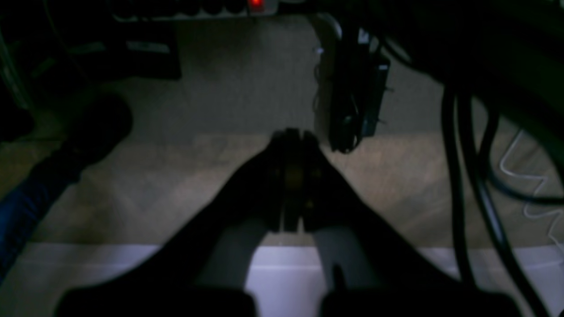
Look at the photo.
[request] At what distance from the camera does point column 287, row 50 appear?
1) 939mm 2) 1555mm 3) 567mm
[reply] 3
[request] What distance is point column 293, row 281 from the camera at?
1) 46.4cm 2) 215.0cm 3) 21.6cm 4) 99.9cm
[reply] 4
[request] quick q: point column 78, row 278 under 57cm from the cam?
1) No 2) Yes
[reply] 1
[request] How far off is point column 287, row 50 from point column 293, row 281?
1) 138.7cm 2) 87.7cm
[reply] 2
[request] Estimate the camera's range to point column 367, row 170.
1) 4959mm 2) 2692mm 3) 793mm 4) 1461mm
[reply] 3
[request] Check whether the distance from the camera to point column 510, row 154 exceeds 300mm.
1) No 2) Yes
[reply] 2
